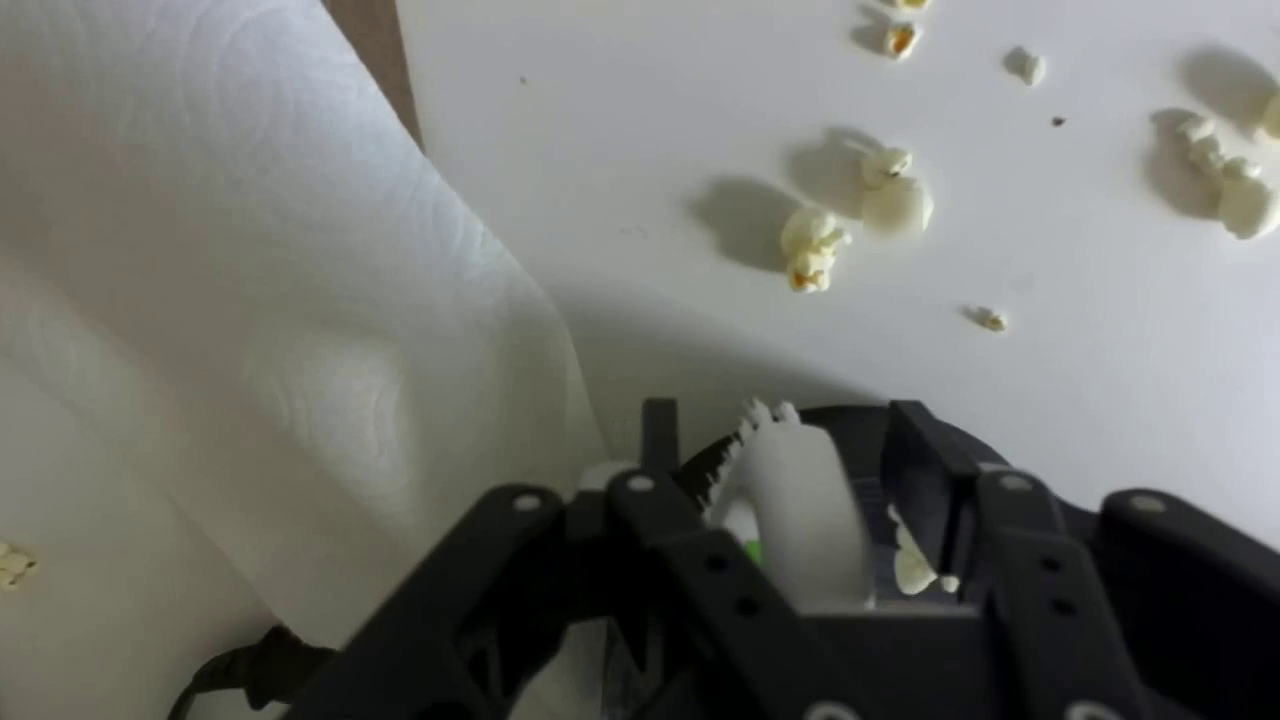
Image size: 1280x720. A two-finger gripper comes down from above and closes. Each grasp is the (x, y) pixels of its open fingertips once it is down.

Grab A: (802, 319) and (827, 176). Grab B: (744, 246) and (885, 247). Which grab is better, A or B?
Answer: A

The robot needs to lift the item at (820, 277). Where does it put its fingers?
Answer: [[803, 341], [820, 149]]

